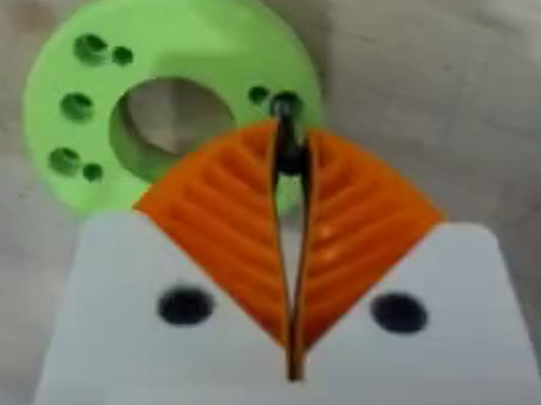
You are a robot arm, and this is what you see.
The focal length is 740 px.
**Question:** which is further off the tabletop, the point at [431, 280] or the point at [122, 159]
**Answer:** point at [431, 280]

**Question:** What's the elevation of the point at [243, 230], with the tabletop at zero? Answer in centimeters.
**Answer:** 11.2

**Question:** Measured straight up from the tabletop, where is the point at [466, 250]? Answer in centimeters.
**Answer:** 12.3

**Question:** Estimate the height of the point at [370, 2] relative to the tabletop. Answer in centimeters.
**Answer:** 0.0

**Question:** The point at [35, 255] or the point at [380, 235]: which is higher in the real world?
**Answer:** point at [380, 235]

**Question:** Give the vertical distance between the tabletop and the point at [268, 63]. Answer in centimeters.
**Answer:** 1.9

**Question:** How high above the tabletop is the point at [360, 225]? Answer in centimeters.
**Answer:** 11.0

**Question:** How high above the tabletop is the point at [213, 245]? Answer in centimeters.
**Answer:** 11.7

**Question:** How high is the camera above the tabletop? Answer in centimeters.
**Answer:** 21.3

